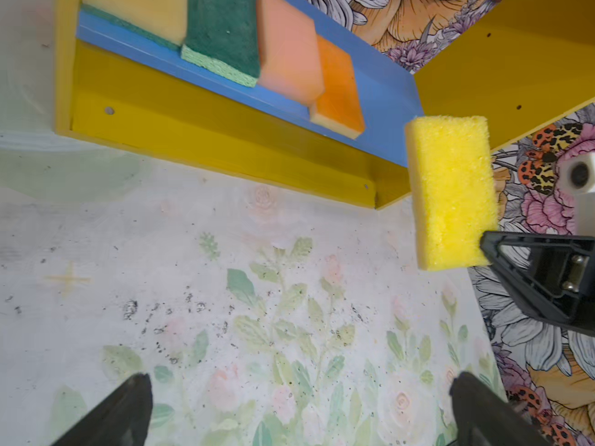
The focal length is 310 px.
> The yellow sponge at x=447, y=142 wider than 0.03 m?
Yes
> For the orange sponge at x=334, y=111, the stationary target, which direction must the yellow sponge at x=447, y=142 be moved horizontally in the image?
Left
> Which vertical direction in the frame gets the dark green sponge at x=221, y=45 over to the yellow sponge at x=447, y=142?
Down
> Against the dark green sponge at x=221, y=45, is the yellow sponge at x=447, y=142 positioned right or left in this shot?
Right
